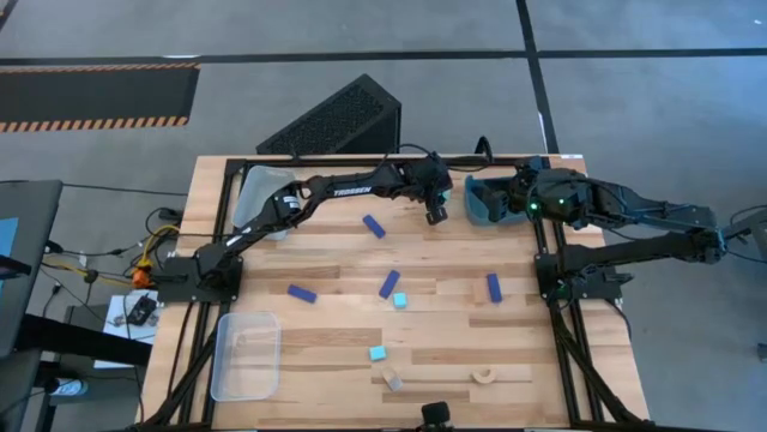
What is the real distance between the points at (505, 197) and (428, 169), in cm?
25.3
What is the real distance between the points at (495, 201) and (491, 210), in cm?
2.1
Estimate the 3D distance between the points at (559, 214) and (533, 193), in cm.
5.9
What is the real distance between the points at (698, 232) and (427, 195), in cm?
55.9
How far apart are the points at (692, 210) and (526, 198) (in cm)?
28.1
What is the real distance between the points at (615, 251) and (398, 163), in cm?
52.6
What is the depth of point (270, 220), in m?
0.837
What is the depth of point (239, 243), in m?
0.876
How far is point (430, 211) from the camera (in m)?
1.023
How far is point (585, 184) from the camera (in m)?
0.610
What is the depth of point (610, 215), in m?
0.642
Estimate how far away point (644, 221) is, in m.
0.669
